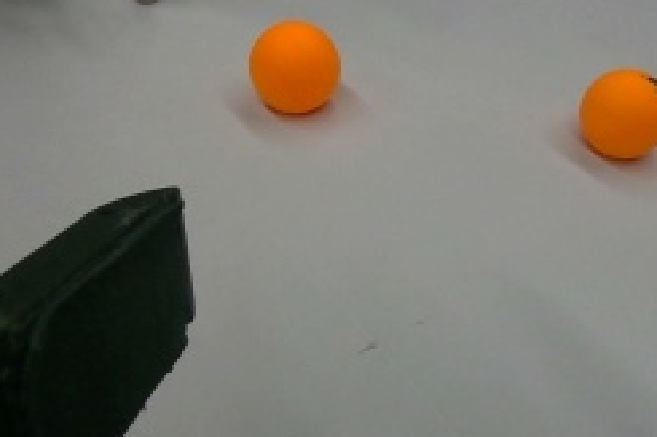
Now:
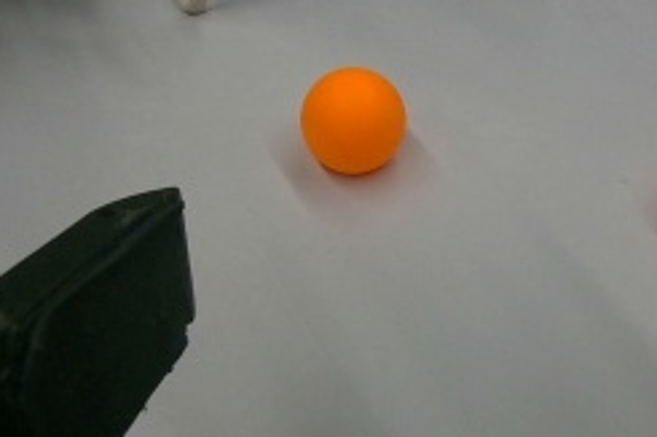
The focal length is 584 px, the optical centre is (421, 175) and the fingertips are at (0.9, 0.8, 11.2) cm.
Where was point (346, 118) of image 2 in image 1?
[290, 59]
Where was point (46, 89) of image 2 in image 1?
[11, 61]
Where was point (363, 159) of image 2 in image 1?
[305, 97]
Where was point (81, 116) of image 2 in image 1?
[46, 80]
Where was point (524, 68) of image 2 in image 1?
[442, 41]
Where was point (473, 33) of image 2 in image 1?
[397, 17]
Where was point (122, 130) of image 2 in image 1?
[85, 90]
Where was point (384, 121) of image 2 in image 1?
[323, 65]
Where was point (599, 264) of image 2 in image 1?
[508, 172]
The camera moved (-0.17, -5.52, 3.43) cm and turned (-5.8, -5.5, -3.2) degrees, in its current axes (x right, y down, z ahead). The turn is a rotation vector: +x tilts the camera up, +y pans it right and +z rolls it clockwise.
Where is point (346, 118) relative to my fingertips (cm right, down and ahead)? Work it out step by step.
Same point in image 1: (290, 59)
Lens distortion: small
Without the rotation = (290, 59) rotated by (5.8, 5.5, 3.2) degrees = (354, -7)
Disparity in y = -7 − 118 = -125 px
Pixels from centre = -7 − 175 = -182 px
Depth = (focal length × move down − pixels from centre × move ahead) / disparity = (584 × (-5.52) − (-182) × 3.43) / (-125) = (-3223.68 − (-624.26)) / (-125) = -2599.42 / (-125) = 20.8 cm
Right of the camera = (x − centre x) × depth / focal length = (346 − 421) × 20.8 / 584 = -2.7 cm
Down from the camera = (y − centre y) × depth / focal length = (118 − 175) × 20.8 / 584 = -2.0 cm
Offset = (right, down, depth) − fingertips = (-2.7, -2.0, 20.8) − (0.9, 0.8, 11.2) = (-3.6, -2.8, 9.6) cm
Between the fingers? no
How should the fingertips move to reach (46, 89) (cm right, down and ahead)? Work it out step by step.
Same point in image 1: (11, 61)
Lens distortion: small
Without the rotation = (11, 61) rotated by (5.8, 5.5, 3.2) degrees = (89, -14)
Disparity in y = -14 − 89 = -103 px
Pixels from centre = -14 − 175 = -189 px
Depth = (focal length × move down − pixels from centre × move ahead) / disparity = (584 × (-5.52) − (-189) × 3.43) / (-103) = (-3223.68 − (-648.27)) / (-103) = -2575.41 / (-103) = 25.0 cm
Right of the camera = (x − centre x) × depth / focal length = (46 − 421) × 25.0 / 584 = -16.1 cm
Down from the camera = (y − centre y) × depth / focal length = (89 − 175) × 25.0 / 584 = -3.7 cm
Offset = (right, down, depth) − fingertips = (-16.1, -3.7, 25.0) − (0.9, 0.8, 11.2) = (-17.0, -4.5, 13.8) cm
Between the fingers? no
